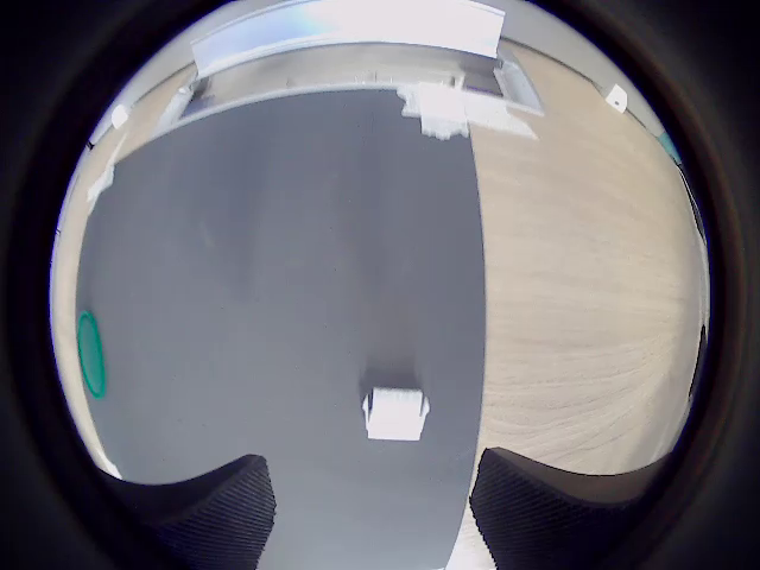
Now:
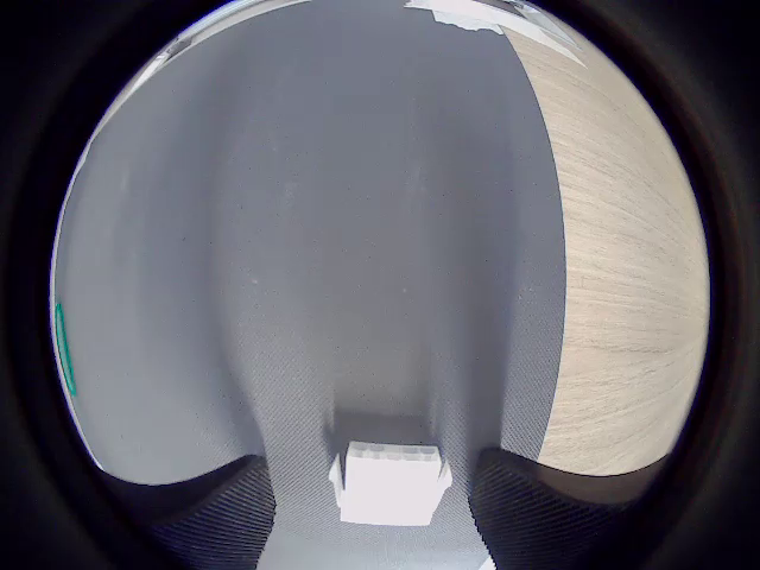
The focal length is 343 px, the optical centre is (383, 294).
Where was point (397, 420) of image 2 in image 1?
[397, 374]
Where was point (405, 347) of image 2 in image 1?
[400, 335]
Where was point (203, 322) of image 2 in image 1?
[289, 325]
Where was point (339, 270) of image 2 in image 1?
[368, 298]
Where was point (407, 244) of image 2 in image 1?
[401, 286]
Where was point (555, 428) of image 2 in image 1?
[489, 386]
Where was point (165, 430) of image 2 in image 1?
[241, 400]
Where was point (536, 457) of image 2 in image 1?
[480, 405]
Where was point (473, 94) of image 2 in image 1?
[438, 197]
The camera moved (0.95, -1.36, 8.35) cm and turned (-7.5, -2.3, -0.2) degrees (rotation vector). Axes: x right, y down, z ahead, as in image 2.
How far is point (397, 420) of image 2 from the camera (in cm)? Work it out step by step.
In image 1: (397, 374)
Lens distortion: too large to triangulate
Depth by eye ≈ 7.7 cm
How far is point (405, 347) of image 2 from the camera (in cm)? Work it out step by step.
In image 1: (400, 335)
Lens distortion: small
Without the rotation = (400, 335) rotated by (7.5, 2.3, 0.2) degrees = (414, 290)
Disparity in y = 290 - 347 = -57 px
Pixels from centre = 290 - 294 = -4 px
Depth = (focal length · move down - pixels from centre · move ahead) / disparity = (343 · (-1.36) - (-4) · 8.35) / (-57) = (-466.48 - (-33.4)) / (-57) = -433.08 / (-57) = 7.6 cm
